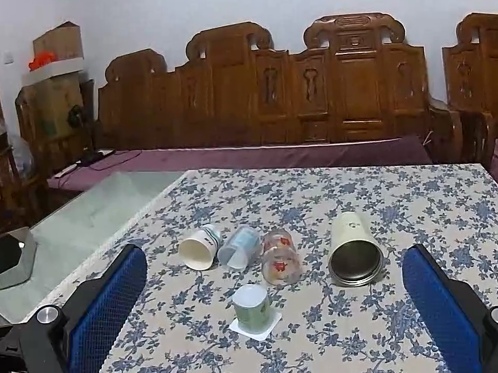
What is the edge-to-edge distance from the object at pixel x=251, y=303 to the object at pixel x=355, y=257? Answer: 5 inches
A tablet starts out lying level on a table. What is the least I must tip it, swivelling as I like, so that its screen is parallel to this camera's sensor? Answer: 66°
